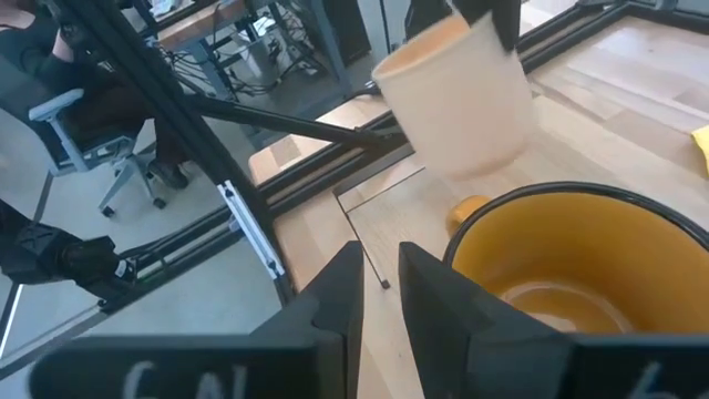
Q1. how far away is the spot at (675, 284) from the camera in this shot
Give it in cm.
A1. The depth is 16.5 cm.

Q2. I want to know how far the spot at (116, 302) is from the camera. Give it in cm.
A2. The spot at (116, 302) sits about 55.5 cm away.

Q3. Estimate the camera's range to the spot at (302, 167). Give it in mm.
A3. About 624 mm from the camera.

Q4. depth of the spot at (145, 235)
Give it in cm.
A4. That's 205.8 cm.

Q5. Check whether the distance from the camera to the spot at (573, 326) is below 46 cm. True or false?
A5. true

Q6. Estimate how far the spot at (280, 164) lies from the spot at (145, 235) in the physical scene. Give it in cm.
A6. About 175.9 cm apart.

